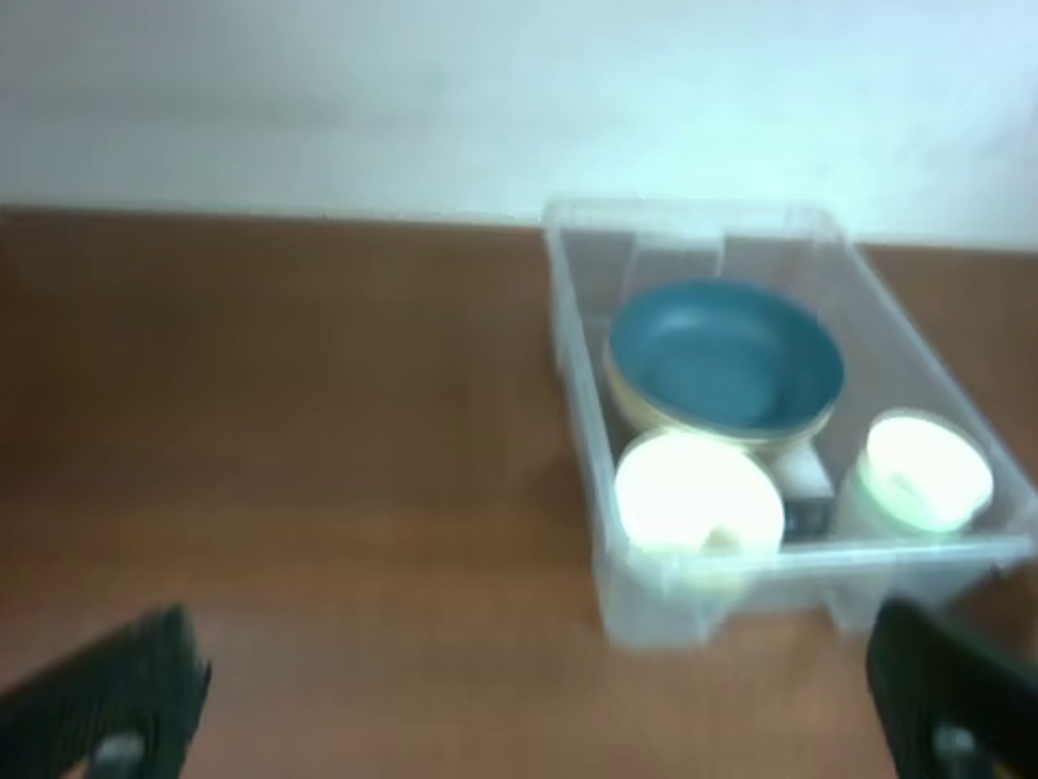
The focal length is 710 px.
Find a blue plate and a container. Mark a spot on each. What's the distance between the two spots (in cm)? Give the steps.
Blue plate: at (725, 355), depth ≈ 67.1 cm
Container: at (630, 245), depth ≈ 67.4 cm
Offset across the image ≈ 13.9 cm
Depth offset = 67.4 - 67.1 = 0.3 cm
Straight-line distance = sqrt(offset across the image^2 + depth offset^2) = sqrt(13.9^2 + 0.3^2) = 13.9 cm
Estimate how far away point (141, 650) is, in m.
0.081
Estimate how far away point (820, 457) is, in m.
0.626
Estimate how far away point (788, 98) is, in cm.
76.4
